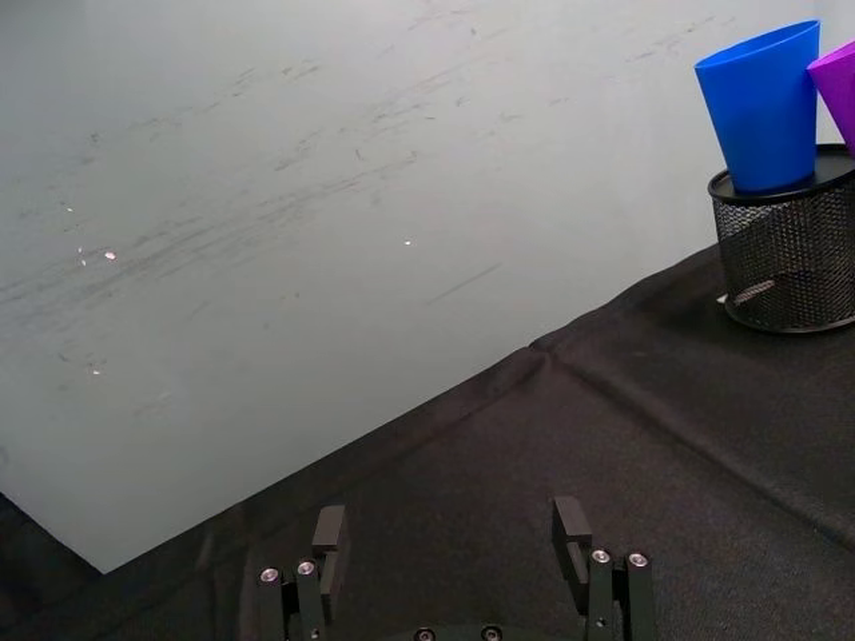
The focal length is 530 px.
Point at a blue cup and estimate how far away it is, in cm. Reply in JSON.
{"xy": [758, 90], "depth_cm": 28.8}
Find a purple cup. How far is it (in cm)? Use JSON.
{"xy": [832, 72], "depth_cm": 26.2}
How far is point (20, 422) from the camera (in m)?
0.60
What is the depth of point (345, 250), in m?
0.67
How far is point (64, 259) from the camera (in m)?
0.57
